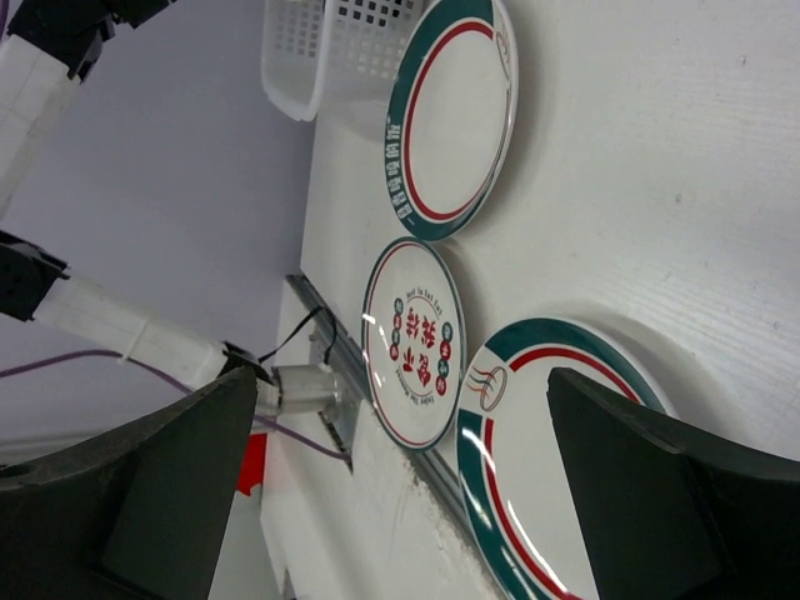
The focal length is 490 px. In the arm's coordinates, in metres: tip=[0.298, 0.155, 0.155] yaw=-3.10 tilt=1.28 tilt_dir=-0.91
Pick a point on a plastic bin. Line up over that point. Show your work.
Plastic bin: pixel (331, 50)
Where the gripper would land: (718, 359)
Gap right in the picture ~ -0.258 m
Gap up in the picture ~ 0.257 m
Picture right, in the arm's axes = (cos(yaw), sin(yaw)) = (cos(-3.10), sin(-3.10)) = (-0.999, -0.042)
Picture up, in the arm's axes = (-sin(yaw), cos(yaw)) = (0.042, -0.999)
Move = gap right * picture right + gap up * picture up = -0.258 * (-0.999, -0.042) + 0.257 * (0.042, -0.999) = (0.269, -0.246) m
Target = tip + move = (0.298, 0.155) + (0.269, -0.246) = (0.567, -0.091) m
Distance to move = sqrt(0.269**2 + (-0.246)**2) = 0.365 m
Lined up before the move (within 0.02 m)? 0.365 >= 0.02, so no
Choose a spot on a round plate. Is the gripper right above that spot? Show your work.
Round plate: pixel (413, 325)
Where the gripper would land: (718, 359)
Gap right in the picture ~ -0.288 m
Gap up in the picture ~ 0.019 m
Picture right, in the arm's axes = (cos(yaw), sin(yaw)) = (cos(-3.10), sin(-3.10)) = (-0.999, -0.042)
Picture up, in the arm's axes = (-sin(yaw), cos(yaw)) = (0.042, -0.999)
Move = gap right * picture right + gap up * picture up = -0.288 * (-0.999, -0.042) + 0.019 * (0.042, -0.999) = (0.289, -0.007) m
Target = tip + move = (0.298, 0.155) + (0.289, -0.007) = (0.587, 0.148) m
Distance to move = sqrt(0.289**2 + (-0.007)**2) = 0.289 m
Lined up (within 0.02 m)? 0.289 >= 0.02, so no
